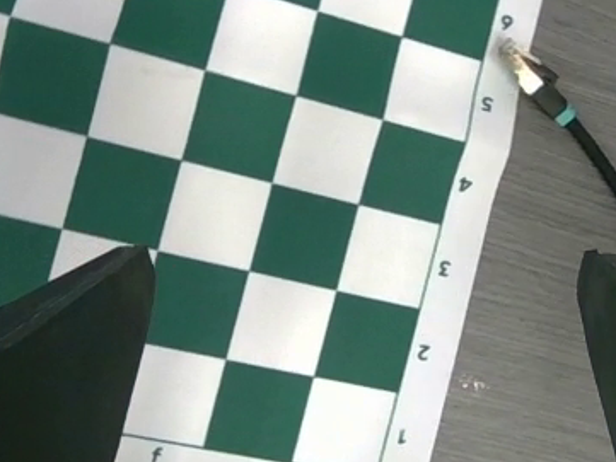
<question>i need the depth for the spot at pixel (19, 34)</question>
<answer>Roughly 285 mm.</answer>
<question>Note to self: check how much farther the spot at pixel (273, 346) is from the camera than the spot at pixel (31, 440).</question>
<answer>Roughly 205 mm.</answer>
<question>Depth to the spot at pixel (408, 294), please.</question>
<answer>Roughly 314 mm.</answer>
<question>Guess how far the spot at pixel (355, 292) is from the lens.</question>
<answer>Roughly 311 mm.</answer>
<question>What is the distance between the camera and the spot at pixel (512, 239)?</question>
<answer>Roughly 319 mm.</answer>
<question>How far back from the lens is the spot at pixel (412, 149)?</question>
<answer>Roughly 308 mm.</answer>
